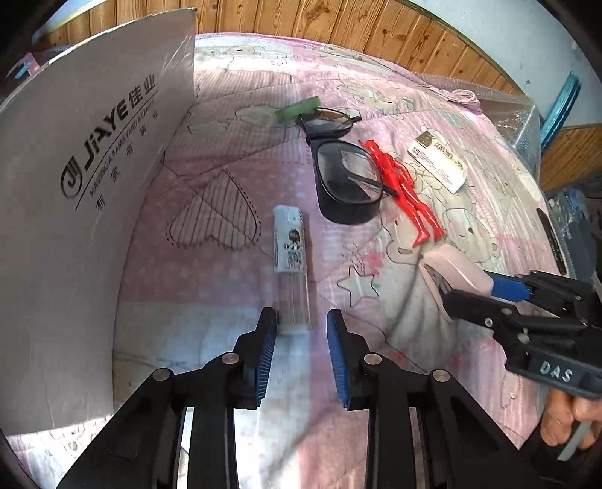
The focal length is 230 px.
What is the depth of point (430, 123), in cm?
30.9
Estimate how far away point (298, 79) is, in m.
0.268
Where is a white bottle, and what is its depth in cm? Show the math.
Pixel: (289, 242)
Edges: (274, 269), (306, 267)
Span in pixels = √((306 − 274)² + (269 − 267)²) = 32 px
Actual span ≈ 2.0 cm
Depth = focal length × actual span / span in pixels = 230 × 2.0 / 32 = 14.4 cm
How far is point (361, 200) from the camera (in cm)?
16.4
